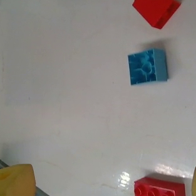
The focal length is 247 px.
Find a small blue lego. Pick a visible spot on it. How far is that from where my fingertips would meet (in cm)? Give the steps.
Where the fingertips would meet: at (113, 176), depth ≈ 9.4 cm
Small blue lego: at (148, 67), depth ≈ 24.6 cm
Ahead = object depth − fingertip depth = 24.6 − 9.4 = 15.2 cm
Right of the fingertips ≈ 3.6 cm
Down from the fingertips ≈ -5.5 cm
Straight-line distance = √(ahead² + right² + down²) = √(15.2² + 3.6² + (-5.5)²) = 16.6 cm
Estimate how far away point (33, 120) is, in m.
0.43
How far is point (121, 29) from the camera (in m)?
0.29
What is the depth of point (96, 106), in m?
0.32
